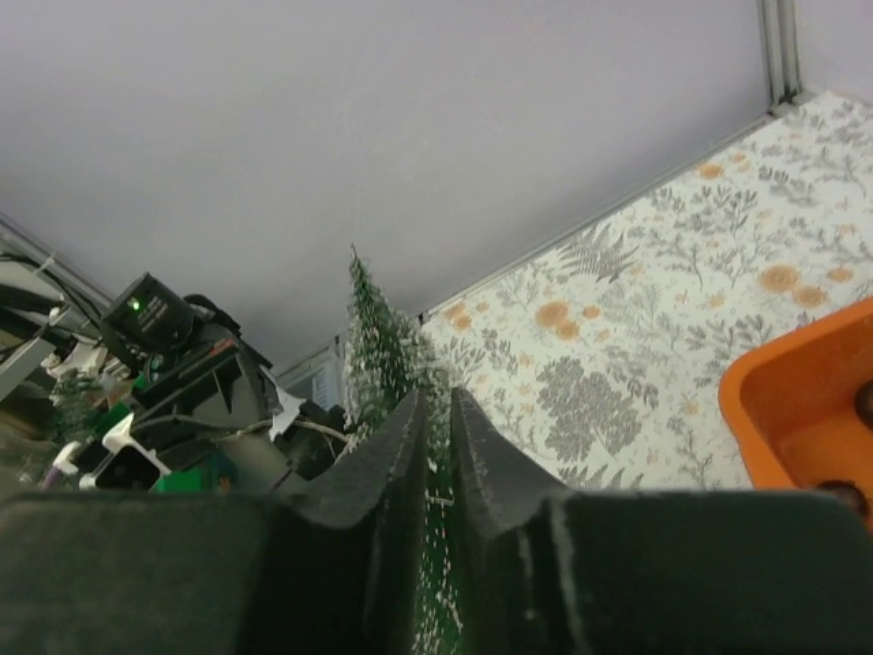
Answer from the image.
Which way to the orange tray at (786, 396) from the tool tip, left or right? Right
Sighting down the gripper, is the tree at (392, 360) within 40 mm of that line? Nope
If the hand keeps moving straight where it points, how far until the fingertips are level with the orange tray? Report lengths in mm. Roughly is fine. 166 mm
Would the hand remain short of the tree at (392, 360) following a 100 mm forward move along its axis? Nope
